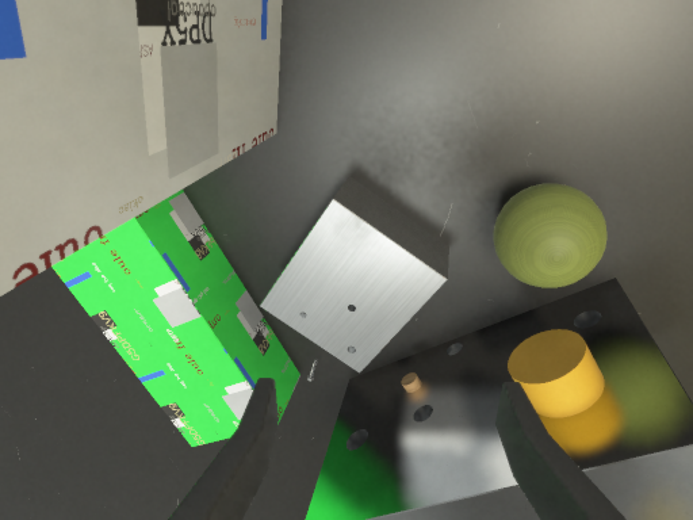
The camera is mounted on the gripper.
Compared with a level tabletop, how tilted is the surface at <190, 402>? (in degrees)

0 degrees

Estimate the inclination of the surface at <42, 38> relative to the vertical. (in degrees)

0 degrees

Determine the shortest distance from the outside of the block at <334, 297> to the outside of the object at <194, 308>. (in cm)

3.3 cm

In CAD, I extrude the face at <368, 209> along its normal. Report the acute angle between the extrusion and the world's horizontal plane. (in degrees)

0 degrees

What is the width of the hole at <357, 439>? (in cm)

1.6 cm

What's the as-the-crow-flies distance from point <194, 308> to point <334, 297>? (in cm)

9.0 cm

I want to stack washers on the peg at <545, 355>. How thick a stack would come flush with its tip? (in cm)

2.2 cm

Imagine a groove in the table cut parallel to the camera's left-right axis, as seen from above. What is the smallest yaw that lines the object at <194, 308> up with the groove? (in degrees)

62 degrees

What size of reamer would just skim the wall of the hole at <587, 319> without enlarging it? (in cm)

1.5 cm

